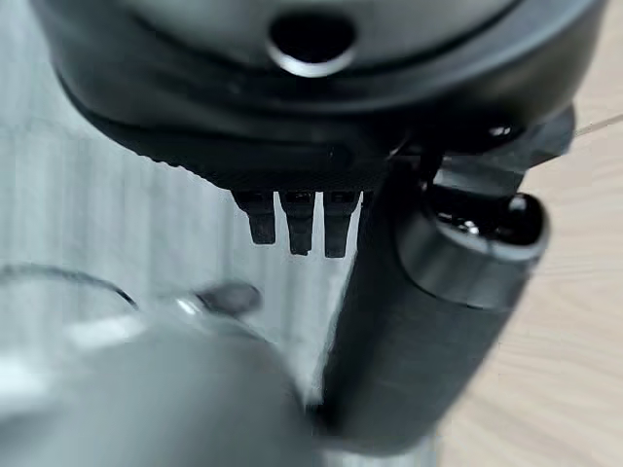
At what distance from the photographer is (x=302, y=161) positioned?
61mm

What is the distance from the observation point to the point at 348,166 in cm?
6.3

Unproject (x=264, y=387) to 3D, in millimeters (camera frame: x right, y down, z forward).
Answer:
(-21, 49, 101)

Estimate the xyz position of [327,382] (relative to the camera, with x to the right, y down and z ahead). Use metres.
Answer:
(0.000, 0.037, 0.080)

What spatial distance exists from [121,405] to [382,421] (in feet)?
0.31

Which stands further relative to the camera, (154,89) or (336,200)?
(336,200)

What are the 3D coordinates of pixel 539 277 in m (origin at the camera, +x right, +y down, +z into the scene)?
(0.266, 0.041, 0.368)

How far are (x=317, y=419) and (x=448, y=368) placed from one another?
0.05m

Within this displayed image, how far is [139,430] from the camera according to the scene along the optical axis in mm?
94

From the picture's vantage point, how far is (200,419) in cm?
9.2

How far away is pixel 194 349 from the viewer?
11.8 cm

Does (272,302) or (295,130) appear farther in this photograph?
(272,302)

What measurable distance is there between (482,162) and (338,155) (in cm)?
2.6

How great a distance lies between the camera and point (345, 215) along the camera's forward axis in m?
0.15

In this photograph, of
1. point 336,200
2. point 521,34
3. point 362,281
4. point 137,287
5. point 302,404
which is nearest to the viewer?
point 521,34

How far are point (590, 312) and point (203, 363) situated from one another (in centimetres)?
39.0

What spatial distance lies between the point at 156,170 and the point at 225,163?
1.666ft

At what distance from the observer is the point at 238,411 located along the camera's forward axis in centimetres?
9.2

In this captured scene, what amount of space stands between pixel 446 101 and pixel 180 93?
0.04 meters

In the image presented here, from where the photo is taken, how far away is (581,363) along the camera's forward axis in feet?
1.06

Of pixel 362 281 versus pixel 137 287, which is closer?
pixel 362 281

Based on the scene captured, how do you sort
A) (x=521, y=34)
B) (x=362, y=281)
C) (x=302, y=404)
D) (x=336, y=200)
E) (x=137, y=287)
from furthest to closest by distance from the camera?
(x=137, y=287)
(x=336, y=200)
(x=302, y=404)
(x=362, y=281)
(x=521, y=34)

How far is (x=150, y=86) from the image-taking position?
48mm
